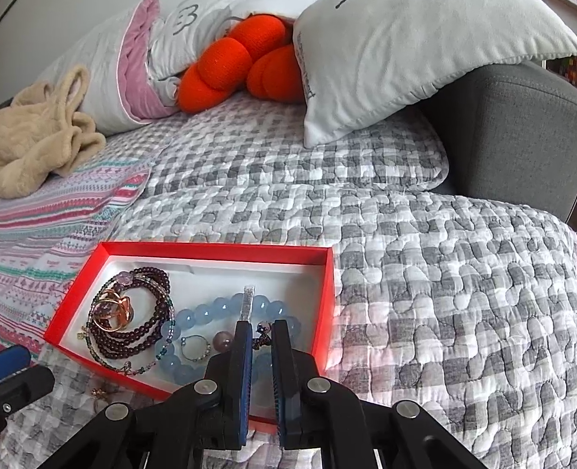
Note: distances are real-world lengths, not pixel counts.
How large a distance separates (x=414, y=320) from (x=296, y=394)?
12.7 centimetres

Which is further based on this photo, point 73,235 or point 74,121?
point 74,121

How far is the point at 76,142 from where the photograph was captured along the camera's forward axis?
0.573m

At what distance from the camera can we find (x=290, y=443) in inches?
2.47

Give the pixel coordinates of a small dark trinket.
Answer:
(264, 336)

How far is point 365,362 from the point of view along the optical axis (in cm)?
15.8

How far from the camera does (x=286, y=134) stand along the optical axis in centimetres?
43.3

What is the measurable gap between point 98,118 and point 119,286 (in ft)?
2.495

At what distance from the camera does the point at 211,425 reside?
64 millimetres

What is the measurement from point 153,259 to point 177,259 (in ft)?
0.073

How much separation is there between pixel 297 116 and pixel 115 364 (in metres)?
0.471

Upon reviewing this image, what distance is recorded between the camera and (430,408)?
12.8 cm

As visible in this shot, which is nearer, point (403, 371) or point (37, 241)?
point (403, 371)

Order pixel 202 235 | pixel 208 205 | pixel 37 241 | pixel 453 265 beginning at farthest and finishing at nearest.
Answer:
1. pixel 37 241
2. pixel 208 205
3. pixel 202 235
4. pixel 453 265

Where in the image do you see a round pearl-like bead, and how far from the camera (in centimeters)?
(224,341), 13.7 centimeters

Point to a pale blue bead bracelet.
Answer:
(215,315)

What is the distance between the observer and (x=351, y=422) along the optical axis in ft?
0.195

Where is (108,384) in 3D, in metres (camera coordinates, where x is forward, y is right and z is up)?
(0.165, -0.134, -0.111)

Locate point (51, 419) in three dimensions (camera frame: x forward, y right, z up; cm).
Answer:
(13.6, -18.8, -14.6)

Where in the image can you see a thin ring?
(196, 346)

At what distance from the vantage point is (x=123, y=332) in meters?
0.151
